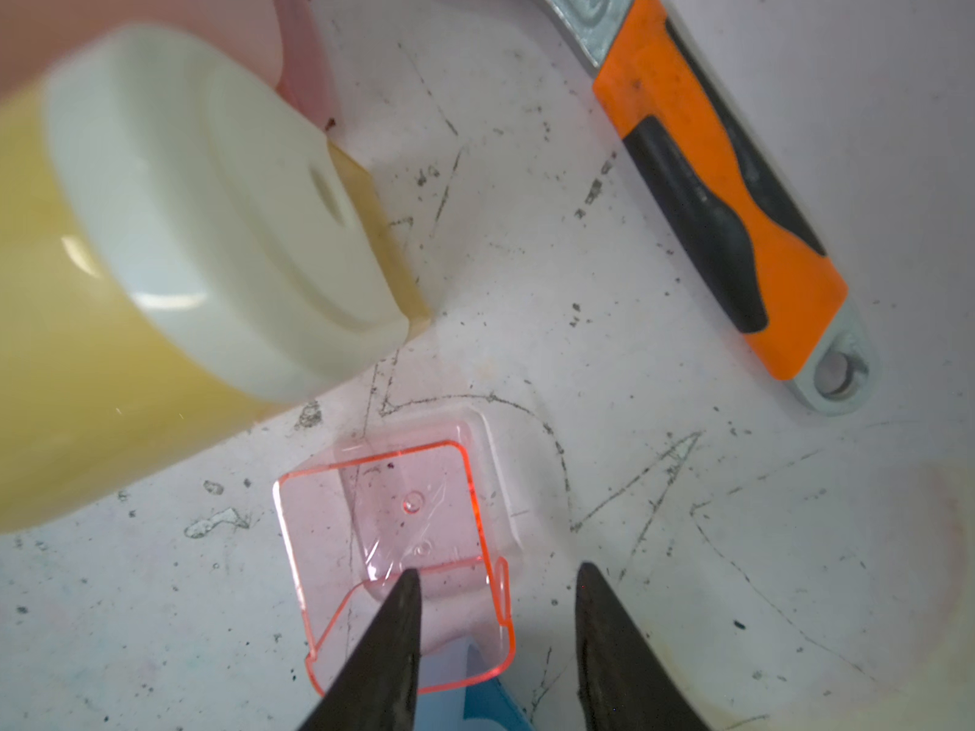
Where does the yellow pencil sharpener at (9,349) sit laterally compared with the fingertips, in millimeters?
51 mm to the left
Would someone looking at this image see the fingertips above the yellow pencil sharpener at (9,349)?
no
